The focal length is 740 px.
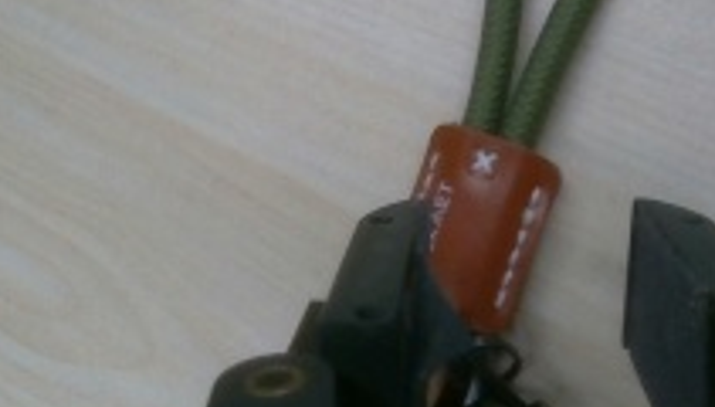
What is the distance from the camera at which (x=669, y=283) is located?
0.082 metres

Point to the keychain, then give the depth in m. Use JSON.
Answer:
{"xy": [516, 164], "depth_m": 0.126}

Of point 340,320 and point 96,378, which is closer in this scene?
point 340,320

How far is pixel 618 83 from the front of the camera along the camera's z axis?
131 mm

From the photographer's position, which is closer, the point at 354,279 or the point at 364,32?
the point at 354,279

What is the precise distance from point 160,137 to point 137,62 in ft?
0.058

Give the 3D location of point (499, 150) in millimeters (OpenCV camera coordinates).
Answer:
(25, -9, 127)

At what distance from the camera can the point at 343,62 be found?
15.2 centimetres

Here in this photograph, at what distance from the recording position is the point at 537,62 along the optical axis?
130 mm

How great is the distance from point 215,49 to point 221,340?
0.203 ft

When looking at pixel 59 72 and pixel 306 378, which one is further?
pixel 59 72

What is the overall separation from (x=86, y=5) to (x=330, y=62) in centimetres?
6.2

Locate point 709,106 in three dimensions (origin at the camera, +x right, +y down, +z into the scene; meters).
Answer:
(0.063, -0.017, 0.125)

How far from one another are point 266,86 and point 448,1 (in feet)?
0.139

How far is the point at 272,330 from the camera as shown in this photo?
155 mm

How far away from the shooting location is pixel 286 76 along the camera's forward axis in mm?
157

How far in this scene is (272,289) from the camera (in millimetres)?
156

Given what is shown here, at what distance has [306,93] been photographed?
15.5 cm
